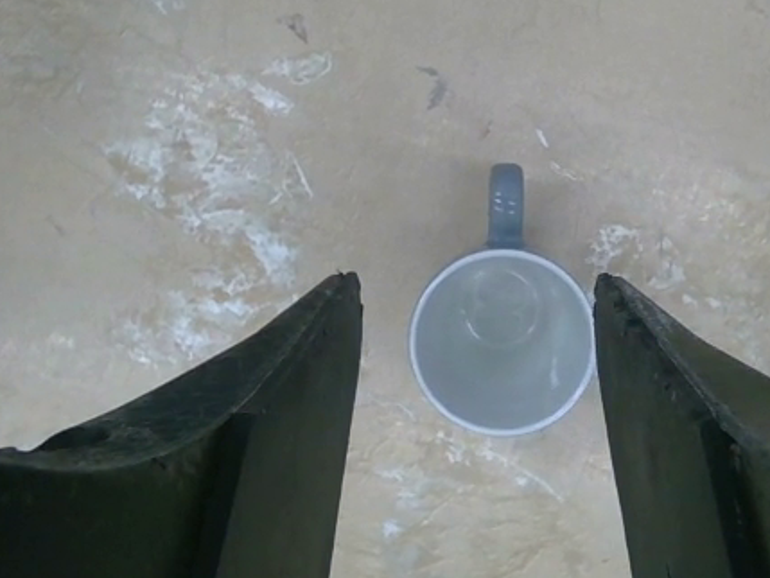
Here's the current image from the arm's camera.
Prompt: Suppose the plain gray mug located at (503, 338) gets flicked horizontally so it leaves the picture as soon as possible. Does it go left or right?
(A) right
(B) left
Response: A

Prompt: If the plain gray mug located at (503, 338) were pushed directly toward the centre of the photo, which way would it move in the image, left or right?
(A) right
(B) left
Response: B

